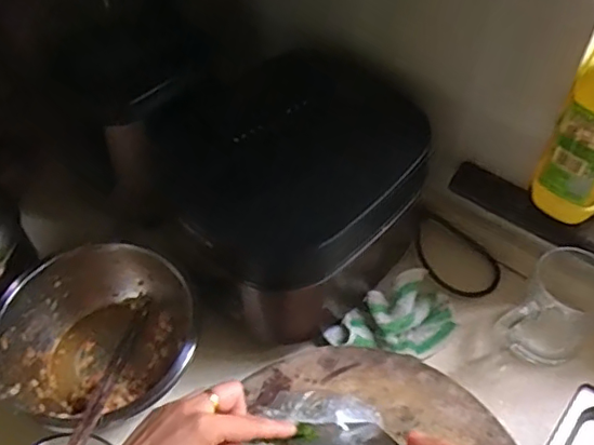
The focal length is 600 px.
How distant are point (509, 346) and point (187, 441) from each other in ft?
1.304

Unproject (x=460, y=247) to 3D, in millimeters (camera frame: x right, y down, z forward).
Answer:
(204, 32, 757)

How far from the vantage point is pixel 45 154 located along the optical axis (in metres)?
0.785

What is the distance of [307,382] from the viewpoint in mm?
623

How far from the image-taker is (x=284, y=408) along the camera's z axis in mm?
515

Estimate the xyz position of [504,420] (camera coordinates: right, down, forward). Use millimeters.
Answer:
(219, 209, 641)

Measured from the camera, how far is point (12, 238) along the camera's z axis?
0.643m

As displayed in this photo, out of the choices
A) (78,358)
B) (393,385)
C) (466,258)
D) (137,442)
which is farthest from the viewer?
(466,258)

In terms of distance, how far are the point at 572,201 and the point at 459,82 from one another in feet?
0.545

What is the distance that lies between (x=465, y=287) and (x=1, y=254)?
0.534 meters

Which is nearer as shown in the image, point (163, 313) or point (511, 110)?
point (511, 110)

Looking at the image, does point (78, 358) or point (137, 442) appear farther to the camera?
point (78, 358)

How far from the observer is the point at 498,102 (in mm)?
640

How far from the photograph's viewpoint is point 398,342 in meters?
0.666

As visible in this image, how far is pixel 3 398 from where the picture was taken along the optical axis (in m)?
0.566

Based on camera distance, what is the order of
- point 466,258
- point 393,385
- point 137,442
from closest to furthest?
point 137,442, point 393,385, point 466,258

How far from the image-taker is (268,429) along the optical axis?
481mm

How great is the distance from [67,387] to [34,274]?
130mm

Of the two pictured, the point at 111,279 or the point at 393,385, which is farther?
the point at 111,279

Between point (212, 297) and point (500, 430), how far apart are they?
1.031 feet

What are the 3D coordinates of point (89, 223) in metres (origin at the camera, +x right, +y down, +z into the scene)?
(-0.276, 0.001, 0.795)

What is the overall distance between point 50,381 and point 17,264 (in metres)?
0.137

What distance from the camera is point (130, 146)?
26.59 inches
